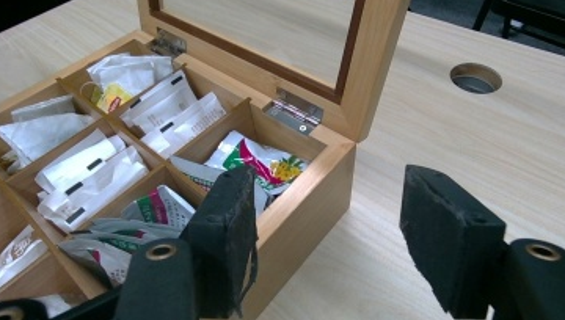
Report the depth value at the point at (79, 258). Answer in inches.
7.2

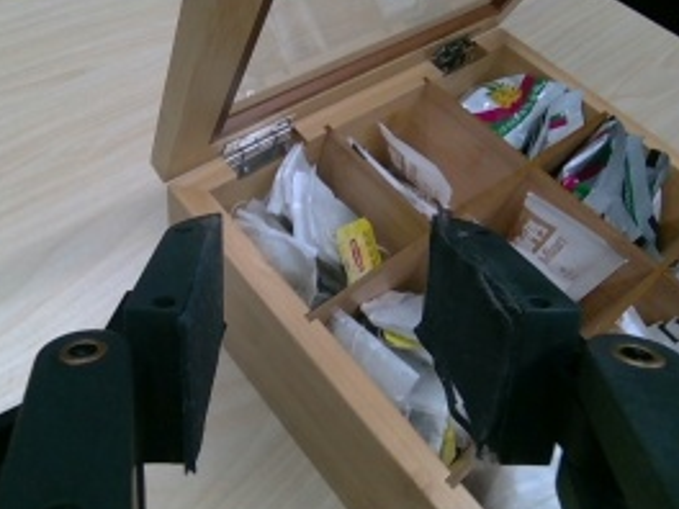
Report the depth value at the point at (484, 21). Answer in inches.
12.6

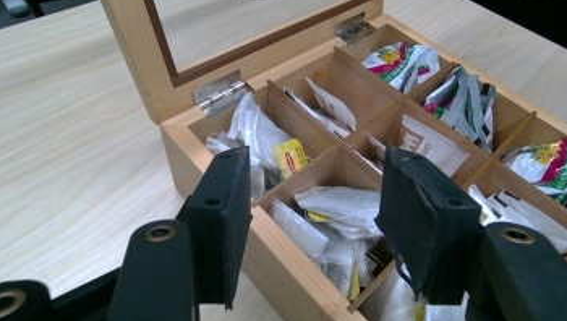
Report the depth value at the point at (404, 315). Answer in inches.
6.7

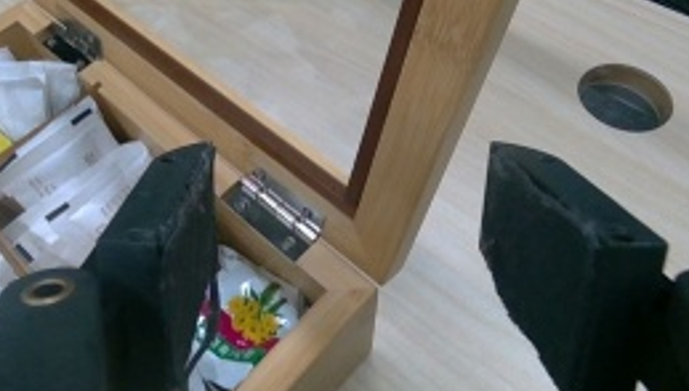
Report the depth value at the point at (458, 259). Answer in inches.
11.2

